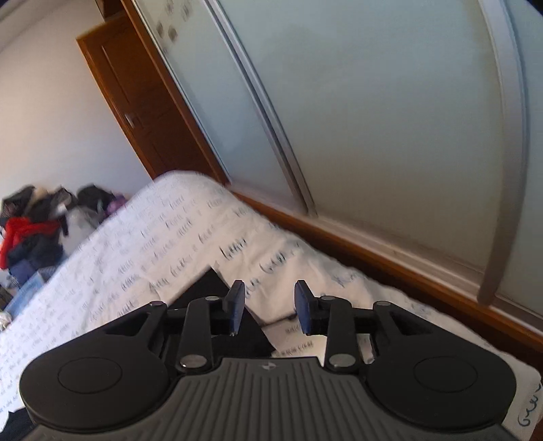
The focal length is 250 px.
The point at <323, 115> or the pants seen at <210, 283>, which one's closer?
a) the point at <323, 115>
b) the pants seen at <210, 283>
b) the pants seen at <210, 283>
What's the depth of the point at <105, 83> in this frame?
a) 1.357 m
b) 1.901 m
b) 1.901 m
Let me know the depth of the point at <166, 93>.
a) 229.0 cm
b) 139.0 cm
a) 229.0 cm
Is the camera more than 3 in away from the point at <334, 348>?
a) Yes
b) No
b) No
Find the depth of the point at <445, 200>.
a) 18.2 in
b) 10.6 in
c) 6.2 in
a) 18.2 in
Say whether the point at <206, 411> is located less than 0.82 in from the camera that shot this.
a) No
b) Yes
a) No
